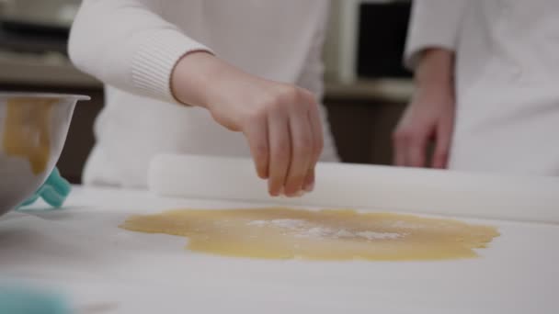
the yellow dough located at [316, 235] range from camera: 93.4 cm.
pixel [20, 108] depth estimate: 82.9 cm.
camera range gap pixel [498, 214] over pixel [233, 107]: 18.5 cm.
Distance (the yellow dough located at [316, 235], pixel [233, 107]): 14.3 cm.
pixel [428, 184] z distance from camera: 114.5 cm.
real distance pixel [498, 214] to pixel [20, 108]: 54.9 cm.
